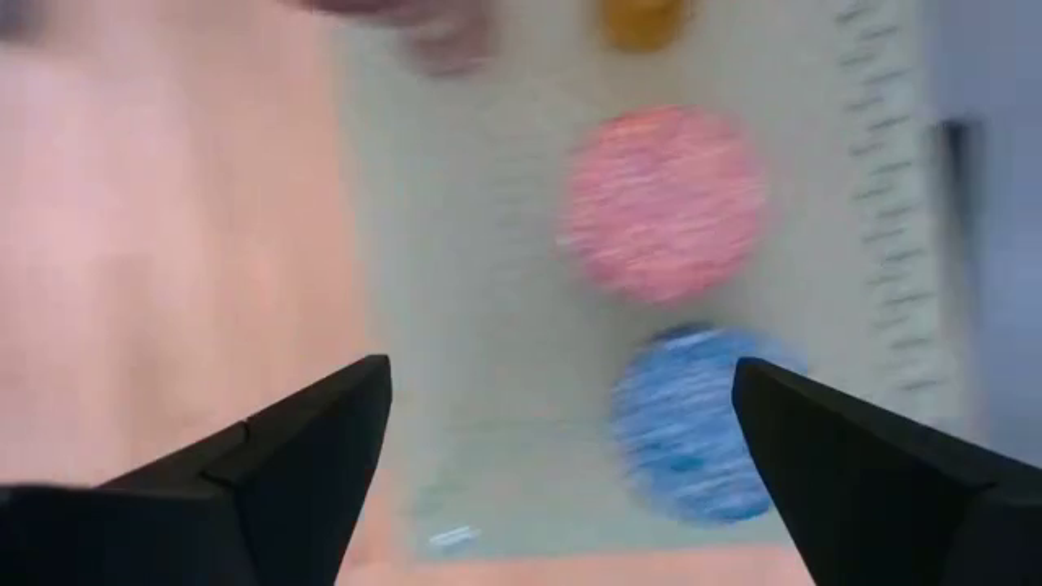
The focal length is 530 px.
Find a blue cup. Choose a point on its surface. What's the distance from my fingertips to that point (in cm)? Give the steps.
Where the fingertips would meet: pixel (569, 381), depth ≈ 10.9 cm
Blue cup: pixel (692, 425), depth ≈ 19.9 cm
Forward = object depth - fingertip depth = 19.9 - 10.9 = 9.0 cm
Right of the fingertips ≈ 5.5 cm
Down from the fingertips ≈ 3.2 cm
Distance = √(forward² + right² + down²) = √(9.0² + 5.5² + 3.2²) = 11.0 cm
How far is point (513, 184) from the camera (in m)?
0.337
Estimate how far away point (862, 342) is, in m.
0.321
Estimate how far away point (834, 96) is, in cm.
31.6
